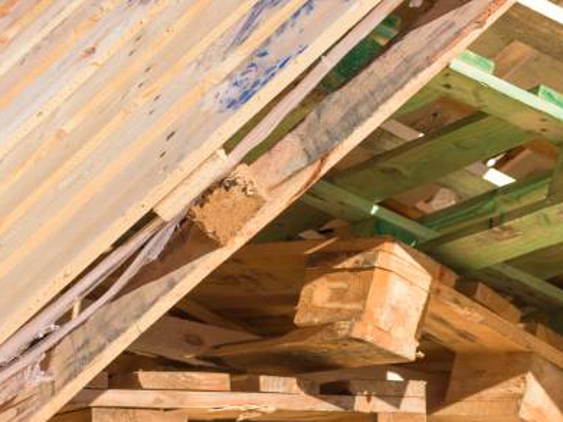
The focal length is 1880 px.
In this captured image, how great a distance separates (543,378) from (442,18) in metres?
1.53

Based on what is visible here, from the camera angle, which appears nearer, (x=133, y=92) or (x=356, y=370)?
(x=133, y=92)

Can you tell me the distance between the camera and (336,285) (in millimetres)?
4747

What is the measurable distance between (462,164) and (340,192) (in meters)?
0.38

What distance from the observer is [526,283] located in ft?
17.4

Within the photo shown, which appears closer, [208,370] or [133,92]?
[133,92]

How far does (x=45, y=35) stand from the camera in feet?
17.4

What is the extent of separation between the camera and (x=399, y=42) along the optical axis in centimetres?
406

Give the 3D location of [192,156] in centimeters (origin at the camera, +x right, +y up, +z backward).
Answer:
(-18, 11, -384)

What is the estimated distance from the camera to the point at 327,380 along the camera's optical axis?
5051 mm

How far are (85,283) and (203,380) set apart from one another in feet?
2.66

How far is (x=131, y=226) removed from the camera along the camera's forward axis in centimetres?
403

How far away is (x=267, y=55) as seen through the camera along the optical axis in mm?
3951

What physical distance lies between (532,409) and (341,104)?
1523mm

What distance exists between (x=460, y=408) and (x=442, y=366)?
28 cm

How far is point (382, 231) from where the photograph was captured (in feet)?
17.1

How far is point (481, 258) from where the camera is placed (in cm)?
502

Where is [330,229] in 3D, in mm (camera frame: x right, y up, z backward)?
(143, -55, -5504)

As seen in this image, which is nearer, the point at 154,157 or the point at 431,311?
the point at 154,157

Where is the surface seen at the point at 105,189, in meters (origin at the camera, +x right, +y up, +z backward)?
(-0.37, 0.05, -4.05)

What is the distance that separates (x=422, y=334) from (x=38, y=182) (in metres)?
1.41
